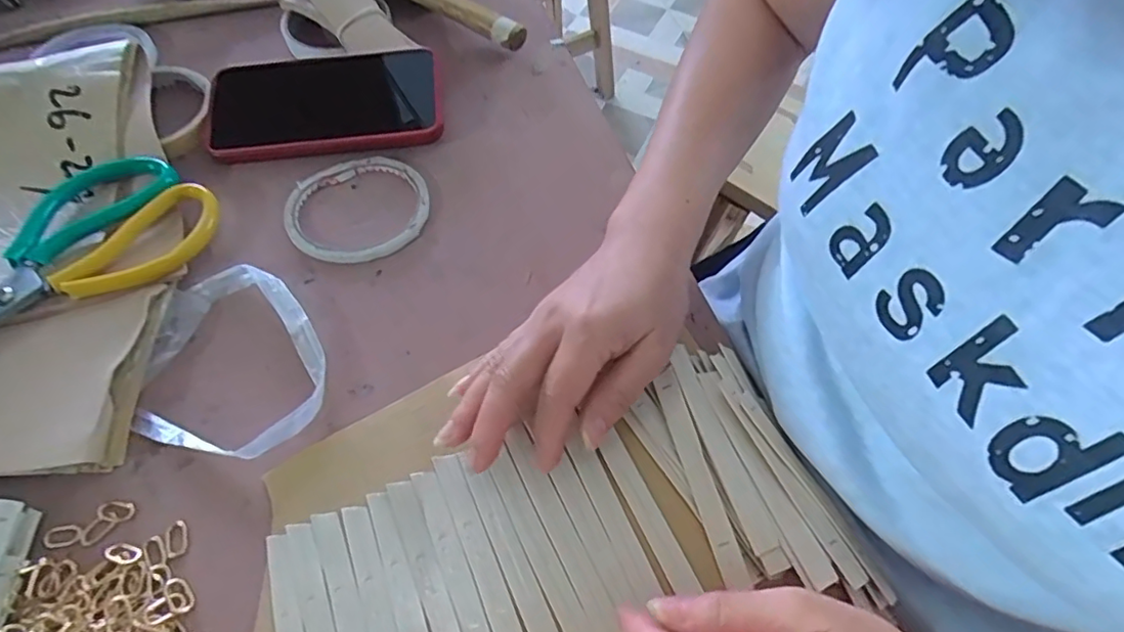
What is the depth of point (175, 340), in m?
0.333
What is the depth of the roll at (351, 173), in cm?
40.4
